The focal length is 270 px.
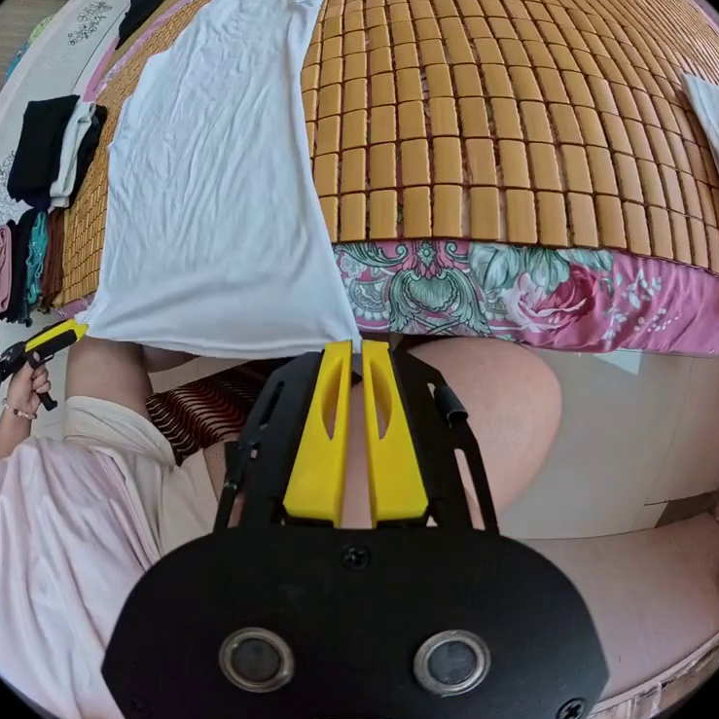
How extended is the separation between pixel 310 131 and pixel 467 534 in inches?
11.49

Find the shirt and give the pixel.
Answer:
(219, 189)

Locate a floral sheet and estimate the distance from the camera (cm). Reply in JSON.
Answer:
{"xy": [492, 284], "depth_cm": 17.9}

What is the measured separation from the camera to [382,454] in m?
0.072

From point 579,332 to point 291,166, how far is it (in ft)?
0.949

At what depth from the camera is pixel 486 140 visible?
150 mm

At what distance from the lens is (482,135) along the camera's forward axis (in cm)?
15.0

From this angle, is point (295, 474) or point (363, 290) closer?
point (295, 474)

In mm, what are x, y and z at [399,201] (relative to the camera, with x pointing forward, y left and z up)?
(185, -31, 120)

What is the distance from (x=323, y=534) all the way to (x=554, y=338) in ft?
0.753

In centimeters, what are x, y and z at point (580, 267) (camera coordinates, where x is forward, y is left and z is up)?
(15.1, -16.0, 6.4)

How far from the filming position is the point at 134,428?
1.063 ft

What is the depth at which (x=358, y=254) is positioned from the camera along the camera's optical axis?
0.207m

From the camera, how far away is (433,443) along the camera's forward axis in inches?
2.92

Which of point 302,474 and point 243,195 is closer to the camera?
point 302,474

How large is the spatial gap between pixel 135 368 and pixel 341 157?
1.681 feet

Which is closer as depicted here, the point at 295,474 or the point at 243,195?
the point at 295,474

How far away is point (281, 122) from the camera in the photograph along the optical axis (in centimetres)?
19.4

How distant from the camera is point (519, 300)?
0.178m
